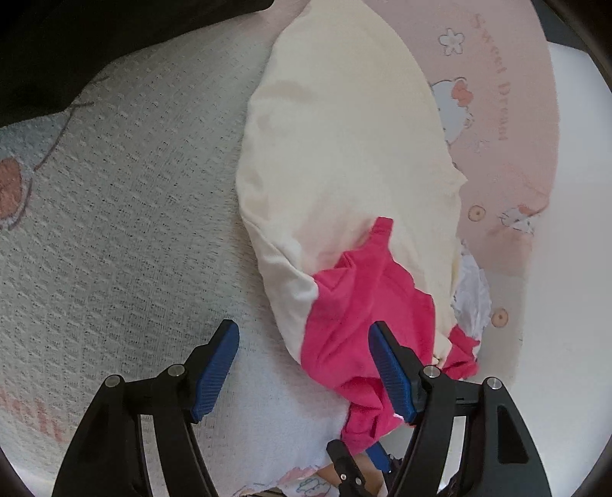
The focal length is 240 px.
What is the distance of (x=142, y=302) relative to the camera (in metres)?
0.08

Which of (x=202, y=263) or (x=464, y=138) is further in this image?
(x=464, y=138)

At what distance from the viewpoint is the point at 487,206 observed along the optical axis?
0.45 m

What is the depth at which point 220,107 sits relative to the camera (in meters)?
0.10

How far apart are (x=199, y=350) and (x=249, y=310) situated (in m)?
0.04

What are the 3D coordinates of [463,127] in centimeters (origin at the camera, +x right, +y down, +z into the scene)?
(32.5, -26.4, 34.2)

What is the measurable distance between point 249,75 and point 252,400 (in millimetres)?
206

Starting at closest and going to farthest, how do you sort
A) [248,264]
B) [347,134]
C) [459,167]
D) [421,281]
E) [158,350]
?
[158,350] → [248,264] → [347,134] → [421,281] → [459,167]

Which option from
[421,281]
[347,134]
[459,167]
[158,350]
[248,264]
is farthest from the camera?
[459,167]

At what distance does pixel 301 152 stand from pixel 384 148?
133 mm

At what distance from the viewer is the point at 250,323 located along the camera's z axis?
0.12 m

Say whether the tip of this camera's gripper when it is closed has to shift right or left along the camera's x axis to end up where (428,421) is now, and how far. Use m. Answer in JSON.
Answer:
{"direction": "right", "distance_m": 0.035}

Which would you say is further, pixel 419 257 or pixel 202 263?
pixel 419 257

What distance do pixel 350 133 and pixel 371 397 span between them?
22.2cm

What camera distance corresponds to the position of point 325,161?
0.16m

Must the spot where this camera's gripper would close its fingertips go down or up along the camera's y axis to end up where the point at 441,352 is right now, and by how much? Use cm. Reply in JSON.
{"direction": "down", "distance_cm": 15.1}

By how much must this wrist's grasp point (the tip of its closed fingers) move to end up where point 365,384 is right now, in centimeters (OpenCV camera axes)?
(4.7, 6.2, 2.5)

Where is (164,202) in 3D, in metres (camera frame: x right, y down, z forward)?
(-0.062, -0.024, 0.089)

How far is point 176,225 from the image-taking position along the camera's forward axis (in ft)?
0.31

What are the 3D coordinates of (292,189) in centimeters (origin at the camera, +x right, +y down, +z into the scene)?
(-0.7, -4.1, 13.9)

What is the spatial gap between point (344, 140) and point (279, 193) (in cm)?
9.4

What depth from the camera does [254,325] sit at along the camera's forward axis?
125 mm

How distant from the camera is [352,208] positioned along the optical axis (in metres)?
0.18

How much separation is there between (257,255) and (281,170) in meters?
0.06

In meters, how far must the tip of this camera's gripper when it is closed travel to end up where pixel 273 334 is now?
0.02

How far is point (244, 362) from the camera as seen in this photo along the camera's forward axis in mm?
120

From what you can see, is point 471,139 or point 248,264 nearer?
point 248,264
